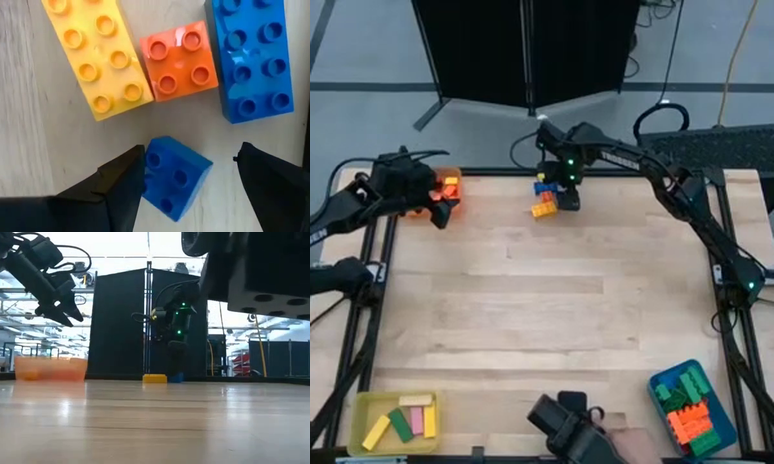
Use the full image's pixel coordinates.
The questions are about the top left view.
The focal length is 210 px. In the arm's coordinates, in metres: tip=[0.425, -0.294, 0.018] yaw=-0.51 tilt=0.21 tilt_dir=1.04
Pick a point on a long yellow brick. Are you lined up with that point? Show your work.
Long yellow brick: at (95, 58)
Spot straight below the gripper: (191, 153)
Offset right in the image ≈ -0.045 m
Offset up in the image ≈ 0.047 m
Image right, in the arm's axes = (cos(yaw), sin(yaw)) = (cos(-0.51), sin(-0.51)) = (0.873, -0.488)
Image up, in the arm's axes = (-sin(yaw), cos(yaw)) = (0.488, 0.873)
Move = offset right × image right + offset up × image up = -0.045 × (0.873, -0.488) + 0.047 × (0.488, 0.873) = (-0.016, 0.063) m
New position = tip + move = (0.425, -0.294) + (-0.016, 0.063) = (0.409, -0.231) m
Length of the move = √((-0.016)² + 0.063²) = 0.065 m
Lined up (within 0.02 m)? 0.065 ≥ 0.02, so no
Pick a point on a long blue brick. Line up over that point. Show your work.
Long blue brick: at (252, 58)
Spot straight below the gripper: (191, 153)
Offset right in the image ≈ 0.026 m
Offset up in the image ≈ 0.048 m
Image right, in the arm's axes = (cos(yaw), sin(yaw)) = (cos(-0.51), sin(-0.51)) = (0.873, -0.488)
Image up, in the arm's axes = (-sin(yaw), cos(yaw)) = (0.488, 0.873)
Move = offset right × image right + offset up × image up = 0.026 × (0.873, -0.488) + 0.048 × (0.488, 0.873) = (0.046, 0.029) m
New position = tip + move = (0.425, -0.294) + (0.046, 0.029) = (0.471, -0.265) m
Length of the move = √(0.046² + 0.029²) = 0.054 m
Already lined up (within 0.02 m)? 0.054 ≥ 0.02, so no
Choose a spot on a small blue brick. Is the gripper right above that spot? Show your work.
Small blue brick: at (174, 175)
Spot straight below the gripper: (191, 153)
Offset right in the image ≈ -0.009 m
Offset up in the image ≈ -0.008 m
Image right, in the arm's axes = (cos(yaw), sin(yaw)) = (cos(-0.51), sin(-0.51)) = (0.873, -0.488)
Image up, in the arm's axes = (-sin(yaw), cos(yaw)) = (0.488, 0.873)
Move = offset right × image right + offset up × image up = -0.009 × (0.873, -0.488) + (-0.008) × (0.488, 0.873) = (-0.012, -0.003) m
New position = tip + move = (0.425, -0.294) + (-0.012, -0.003) = (0.413, -0.297) m
Length of the move = √((-0.012)² + (-0.003)²) = 0.012 m
Lined up (within 0.02 m)? 0.012 < 0.02, so yes
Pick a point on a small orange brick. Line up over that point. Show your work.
Small orange brick: at (180, 59)
Spot straight below the gripper: (191, 153)
Offset right in the image ≈ -0.007 m
Offset up in the image ≈ 0.047 m
Image right, in the arm's axes = (cos(yaw), sin(yaw)) = (cos(-0.51), sin(-0.51)) = (0.873, -0.488)
Image up, in the arm's axes = (-sin(yaw), cos(yaw)) = (0.488, 0.873)
Move = offset right × image right + offset up × image up = -0.007 × (0.873, -0.488) + 0.047 × (0.488, 0.873) = (0.017, 0.044) m
New position = tip + move = (0.425, -0.294) + (0.017, 0.044) = (0.442, -0.250) m
Length of the move = √(0.017² + 0.044²) = 0.047 m
Already lined up (within 0.02 m)? 0.047 ≥ 0.02, so no
